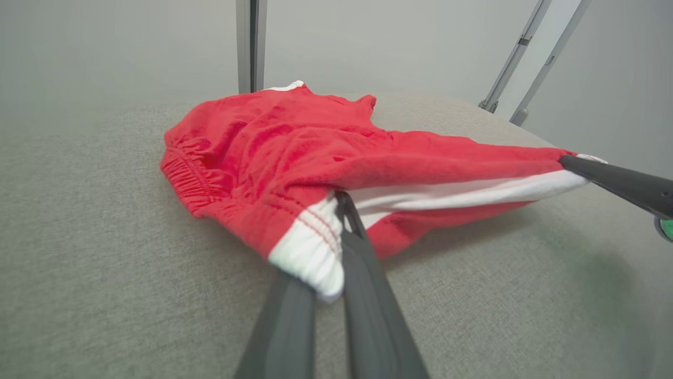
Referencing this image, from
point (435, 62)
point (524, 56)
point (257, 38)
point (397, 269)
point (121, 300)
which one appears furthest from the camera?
point (524, 56)

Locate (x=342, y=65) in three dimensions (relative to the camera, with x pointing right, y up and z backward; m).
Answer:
(0.014, 0.329, -0.737)

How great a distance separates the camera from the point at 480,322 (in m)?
0.163

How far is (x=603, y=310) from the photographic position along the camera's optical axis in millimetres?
195

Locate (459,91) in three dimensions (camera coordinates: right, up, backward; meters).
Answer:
(0.497, 0.367, -1.055)

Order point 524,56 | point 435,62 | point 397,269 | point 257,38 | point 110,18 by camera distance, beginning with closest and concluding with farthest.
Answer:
1. point 397,269
2. point 110,18
3. point 257,38
4. point 435,62
5. point 524,56

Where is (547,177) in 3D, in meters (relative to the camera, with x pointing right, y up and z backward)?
(0.166, 0.003, -0.201)

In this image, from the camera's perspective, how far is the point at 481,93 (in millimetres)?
1151

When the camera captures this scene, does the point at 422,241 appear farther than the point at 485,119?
No

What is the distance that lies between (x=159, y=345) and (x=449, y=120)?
17.06 inches

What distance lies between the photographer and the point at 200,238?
6.41 inches

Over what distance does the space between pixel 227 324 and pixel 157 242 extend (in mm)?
69

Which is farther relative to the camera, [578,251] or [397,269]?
[578,251]

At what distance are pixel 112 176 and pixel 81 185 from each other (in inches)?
0.77

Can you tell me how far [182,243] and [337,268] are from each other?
0.131 meters

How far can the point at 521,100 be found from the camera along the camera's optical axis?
117.2 centimetres

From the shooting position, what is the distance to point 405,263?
0.598ft

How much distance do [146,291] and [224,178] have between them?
2.94 inches

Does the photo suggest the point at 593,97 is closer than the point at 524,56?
Yes

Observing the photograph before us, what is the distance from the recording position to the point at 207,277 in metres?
0.146

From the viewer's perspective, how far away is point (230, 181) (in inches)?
6.70

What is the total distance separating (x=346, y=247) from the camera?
7.4cm

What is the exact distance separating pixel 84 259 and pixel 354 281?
0.538 feet
